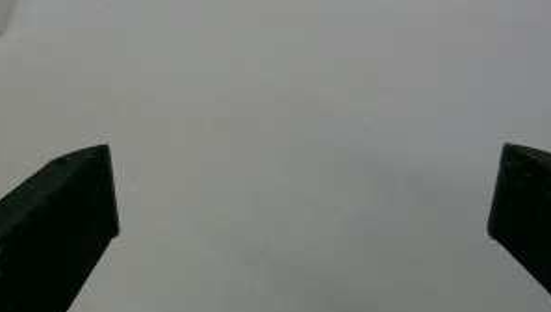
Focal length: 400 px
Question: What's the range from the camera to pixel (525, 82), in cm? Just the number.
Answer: 21.9

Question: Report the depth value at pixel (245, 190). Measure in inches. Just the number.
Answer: 7.3

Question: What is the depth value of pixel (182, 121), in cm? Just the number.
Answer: 22.1

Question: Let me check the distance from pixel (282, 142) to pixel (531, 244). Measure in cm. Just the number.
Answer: 13.0

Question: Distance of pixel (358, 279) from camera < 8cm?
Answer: no

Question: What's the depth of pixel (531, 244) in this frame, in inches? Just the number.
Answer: 3.4

